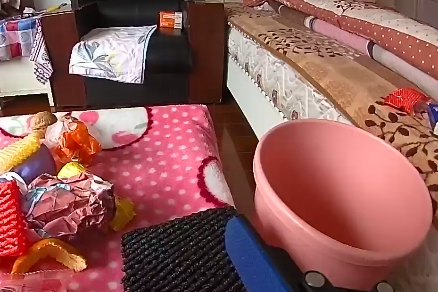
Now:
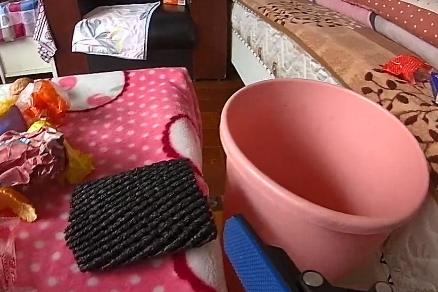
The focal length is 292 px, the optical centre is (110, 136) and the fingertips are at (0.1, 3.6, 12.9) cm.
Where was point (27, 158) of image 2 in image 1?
[74, 208]
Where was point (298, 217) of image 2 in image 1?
[321, 252]
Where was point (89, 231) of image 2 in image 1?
[148, 281]
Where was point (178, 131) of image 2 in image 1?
[213, 175]
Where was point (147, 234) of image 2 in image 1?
[207, 282]
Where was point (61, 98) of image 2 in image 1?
[93, 139]
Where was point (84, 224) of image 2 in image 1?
[142, 275]
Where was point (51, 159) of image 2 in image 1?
[101, 210]
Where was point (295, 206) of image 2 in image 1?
[318, 242]
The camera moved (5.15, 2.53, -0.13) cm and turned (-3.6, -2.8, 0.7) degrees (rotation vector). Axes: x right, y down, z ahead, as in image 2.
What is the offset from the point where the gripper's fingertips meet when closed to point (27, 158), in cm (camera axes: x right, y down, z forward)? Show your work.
Same point in image 1: (74, 208)
Lens distortion: small
Without the rotation = (74, 208) rotated by (3.6, 2.8, -0.7) degrees = (90, 189)
Disparity in x = 90 - 27 = 63 px
Pixels from centre = 90 - 110 = -20 px
Depth = (focal length × move right - pixels from centre × move ahead) / disparity = (292 × 5.15 - (-20) × (-0.13)) / 63 = (1503.8 - 2.6) / 63 = 1501.2 / 63 = 23.8 cm
Right of the camera ≈ -7.1 cm
Down from the camera ≈ 1.9 cm
Offset = (right, down, depth) - fingertips = (-7.1, 1.9, 23.8) - (0.1, 3.6, 12.9) = (-7.2, -1.7, 10.9) cm
Between the fingers? no
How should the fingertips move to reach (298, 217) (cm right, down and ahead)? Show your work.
Same point in image 1: (321, 252)
Lens distortion: too large to triangulate
Depth ≈ 15.5 cm
Right of the camera ≈ 12.2 cm
Down from the camera ≈ 5.3 cm
Offset = (right, down, depth) - fingertips = (12.2, 5.3, 15.5) - (0.1, 3.6, 12.9) = (12.1, 1.7, 2.6) cm
Between the fingers? no
